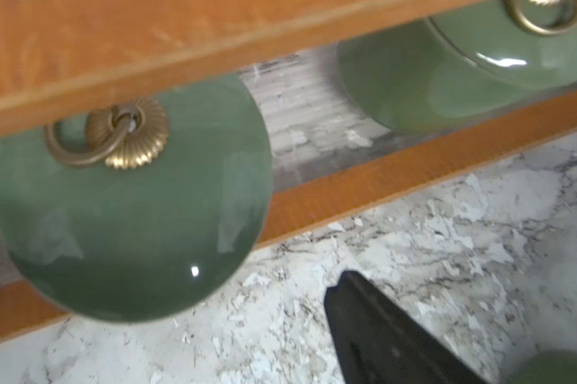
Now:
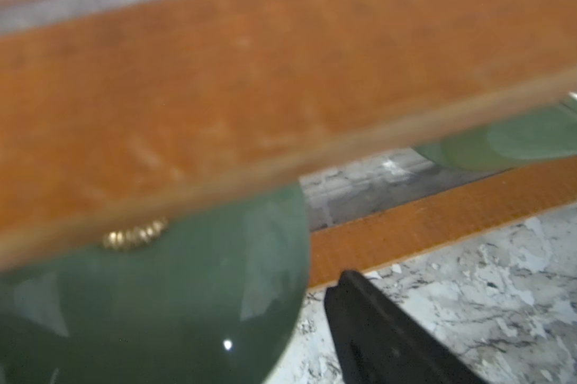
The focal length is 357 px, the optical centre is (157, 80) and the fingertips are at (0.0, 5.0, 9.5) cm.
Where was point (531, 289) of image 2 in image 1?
[470, 235]
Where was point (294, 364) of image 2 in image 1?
[271, 306]
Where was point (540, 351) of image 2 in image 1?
[478, 286]
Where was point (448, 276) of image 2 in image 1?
[402, 227]
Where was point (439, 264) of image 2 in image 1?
[394, 217]
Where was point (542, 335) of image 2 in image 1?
[480, 272]
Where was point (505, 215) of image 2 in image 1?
[446, 169]
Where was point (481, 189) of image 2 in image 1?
[426, 148]
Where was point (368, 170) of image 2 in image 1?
[333, 138]
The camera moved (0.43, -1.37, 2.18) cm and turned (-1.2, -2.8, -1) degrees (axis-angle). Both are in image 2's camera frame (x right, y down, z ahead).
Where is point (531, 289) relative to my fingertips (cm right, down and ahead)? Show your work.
In image 1: (470, 235)
Lens distortion: small
Without the rotation = (470, 235) rotated by (1.2, 2.8, 1) degrees = (496, 239)
Shift in y = 239 - 289 = -50 px
Pixels from centre = 239 - 80 = 159 px
Depth = (focal length * move down - pixels from centre * move ahead) / shift = (357 * (-1.37) - 159 * 2.18) / (-50) = (-489.09 - 346.62) / (-50) = -835.71 / (-50) = 16.7 cm
Right of the camera: about 17.6 cm
Down from the camera: about 9.2 cm
From the fingertips = (right, down, depth) - fingertips = (17.6, 9.2, 16.7) - (0.0, 5.0, 9.5) = (17.6, 4.2, 7.2) cm
Between the fingers? no
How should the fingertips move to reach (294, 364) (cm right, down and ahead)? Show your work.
In image 1: (271, 306)
Lens distortion: small
Without the rotation = (271, 306) rotated by (1.2, 2.8, 1) degrees = (285, 301)
Shift in y = 301 - 364 = -63 px
Pixels from centre = 301 - 80 = 221 px
Depth = (focal length * move down - pixels from centre * move ahead) / shift = (357 * (-1.37) - 221 * 2.18) / (-63) = (-489.09 - 481.78) / (-63) = -970.87 / (-63) = 15.4 cm
Right of the camera: about 5.9 cm
Down from the camera: about 11.5 cm
From the fingertips = (right, down, depth) - fingertips = (5.9, 11.5, 15.4) - (0.0, 5.0, 9.5) = (5.9, 6.5, 5.9) cm
Between the fingers? no
